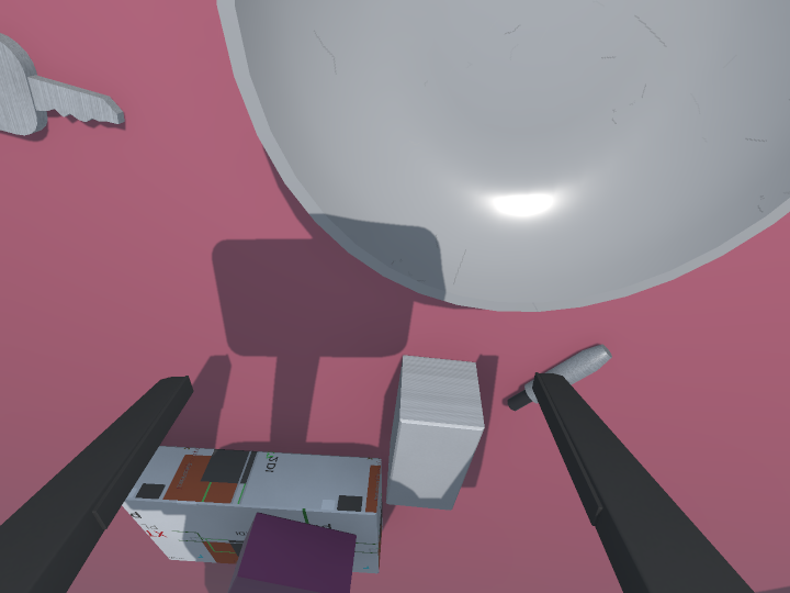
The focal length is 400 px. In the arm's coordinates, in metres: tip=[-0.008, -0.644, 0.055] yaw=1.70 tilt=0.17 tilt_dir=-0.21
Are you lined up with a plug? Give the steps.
Plug: pixel (568, 370)
Where the gripper would land: (374, 298)
Offset right in the picture ≈ 0.072 m
Offset up in the picture ≈ -0.027 m
Picture right, in the arm's axes = (cos(yaw), sin(yaw)) = (cos(1.70), sin(1.70)) = (-0.129, 0.992)
Picture up, in the arm's axes = (-sin(yaw), cos(yaw)) = (-0.992, -0.129)
Move = offset right × picture right + offset up × picture up = 0.072 × (-0.129, 0.992) + (-0.027) × (-0.992, -0.129) = (0.017, 0.075) m
Goal = tip + move = (-0.008, -0.644) + (0.017, 0.075) = (0.009, -0.569) m
Length of the move = √(0.017² + 0.075²) = 0.077 m
Lined up (within 0.02 m)? 0.077 ≥ 0.02, so no
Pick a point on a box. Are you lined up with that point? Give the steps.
Box: pixel (433, 432)
Where the gripper would land: (374, 298)
Offset right in the picture ≈ 0.022 m
Offset up in the picture ≈ -0.032 m
Picture right, in the arm's axes = (cos(yaw), sin(yaw)) = (cos(1.70), sin(1.70)) = (-0.129, 0.992)
Picture up, in the arm's axes = (-sin(yaw), cos(yaw)) = (-0.992, -0.129)
Move = offset right × picture right + offset up × picture up = 0.022 × (-0.129, 0.992) + (-0.032) × (-0.992, -0.129) = (0.029, 0.026) m
Goal = tip + move = (-0.008, -0.644) + (0.029, 0.026) = (0.021, -0.618) m
Length of the move = √(0.029² + 0.026²) = 0.039 m
Lined up (within 0.02 m)? 0.039 ≥ 0.02, so no
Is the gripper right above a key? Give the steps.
Key: pixel (43, 96)
Where the gripper would land: (374, 298)
Offset right in the picture ≈ -0.082 m
Offset up in the picture ≈ 0.066 m
Picture right, in the arm's axes = (cos(yaw), sin(yaw)) = (cos(1.70), sin(1.70)) = (-0.129, 0.992)
Picture up, in the arm's axes = (-sin(yaw), cos(yaw)) = (-0.992, -0.129)
Move = offset right × picture right + offset up × picture up = -0.082 × (-0.129, 0.992) + 0.066 × (-0.992, -0.129) = (-0.055, -0.090) m
Goal = tip + move = (-0.008, -0.644) + (-0.055, -0.090) = (-0.063, -0.734) m
Length of the move = √((-0.055)² + (-0.090)²) = 0.105 m
Lined up (within 0.02 m)? 0.105 ≥ 0.02, so no
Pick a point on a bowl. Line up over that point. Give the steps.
Bowl: pixel (523, 136)
Where the gripper would land: (374, 298)
Offset right in the picture ≈ 0.041 m
Offset up in the picture ≈ 0.057 m
Picture right, in the arm's axes = (cos(yaw), sin(yaw)) = (cos(1.70), sin(1.70)) = (-0.129, 0.992)
Picture up, in the arm's axes = (-sin(yaw), cos(yaw)) = (-0.992, -0.129)
Move = offset right × picture right + offset up × picture up = 0.041 × (-0.129, 0.992) + 0.057 × (-0.992, -0.129) = (-0.062, 0.033) m
Goal = tip + move = (-0.008, -0.644) + (-0.062, 0.033) = (-0.070, -0.611) m
Length of the move = √((-0.062)² + 0.033²) = 0.070 m
Lined up to begin with (within 0.02 m)? 0.070 ≥ 0.02, so no
